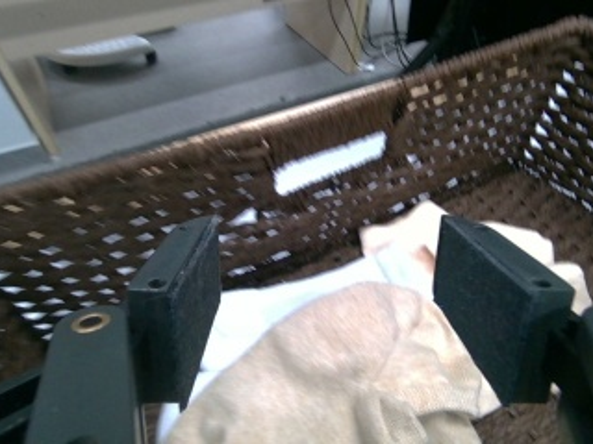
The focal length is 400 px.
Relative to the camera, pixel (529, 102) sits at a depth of 29.2cm.
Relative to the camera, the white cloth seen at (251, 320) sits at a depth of 23.4cm.
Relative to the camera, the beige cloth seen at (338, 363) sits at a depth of 17.7cm.
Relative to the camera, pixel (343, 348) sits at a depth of 18.1cm.
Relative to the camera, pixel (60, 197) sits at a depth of 16.8cm.
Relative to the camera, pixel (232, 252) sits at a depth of 23.8cm.
